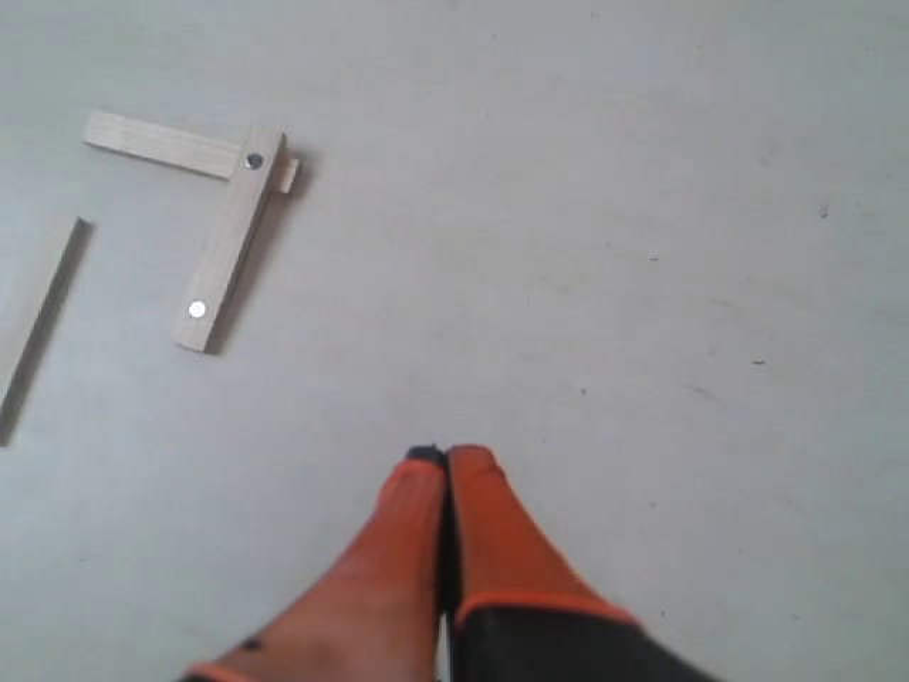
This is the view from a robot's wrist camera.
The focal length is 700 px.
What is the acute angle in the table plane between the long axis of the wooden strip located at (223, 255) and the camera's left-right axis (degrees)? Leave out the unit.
73

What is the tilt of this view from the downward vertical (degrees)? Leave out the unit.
16

